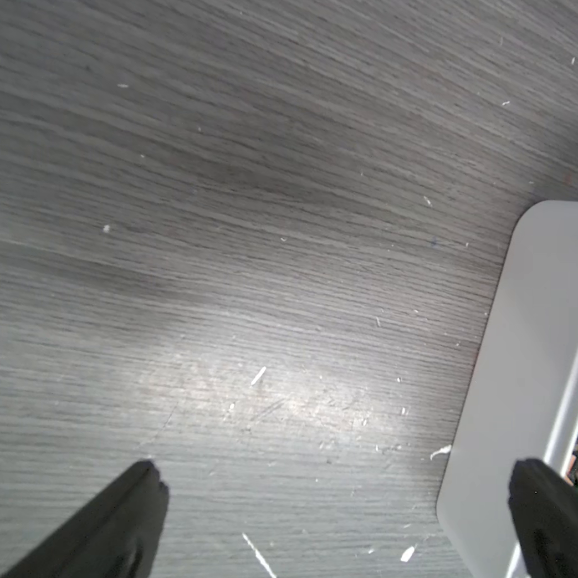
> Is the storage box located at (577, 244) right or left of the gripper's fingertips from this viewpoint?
Right.
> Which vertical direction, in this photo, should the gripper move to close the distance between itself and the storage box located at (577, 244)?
Up.
